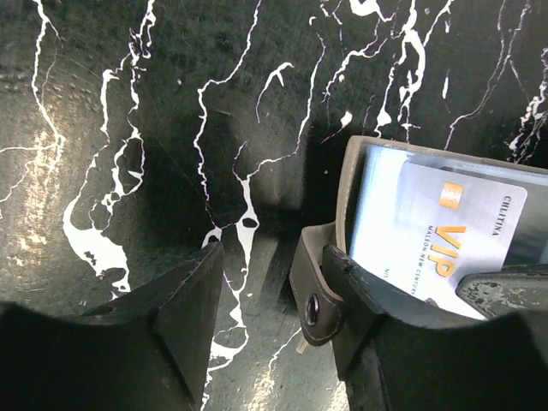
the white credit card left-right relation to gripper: Right.
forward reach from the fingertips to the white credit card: 1 centimeter.
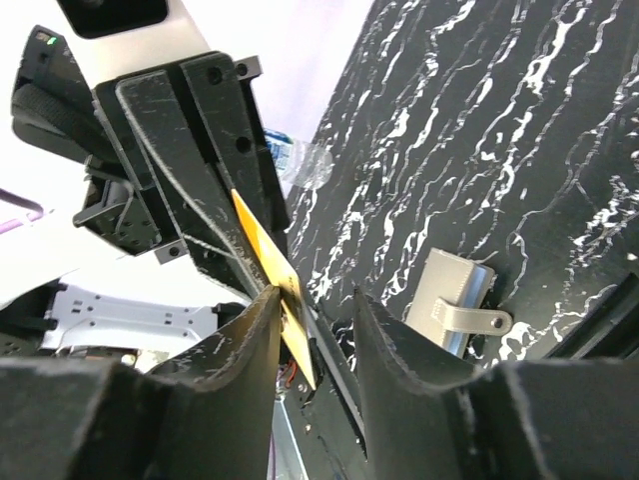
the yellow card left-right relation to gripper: Left.
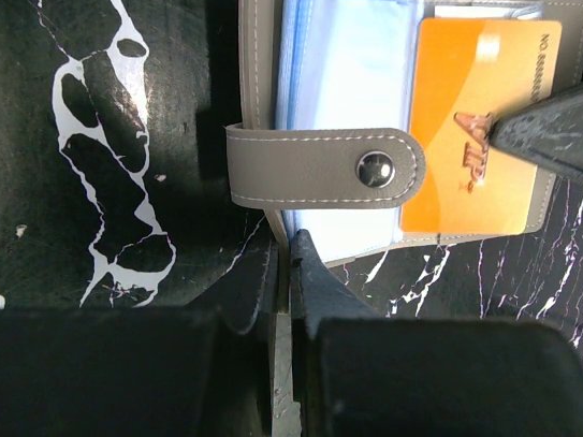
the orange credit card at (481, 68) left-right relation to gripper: Right.
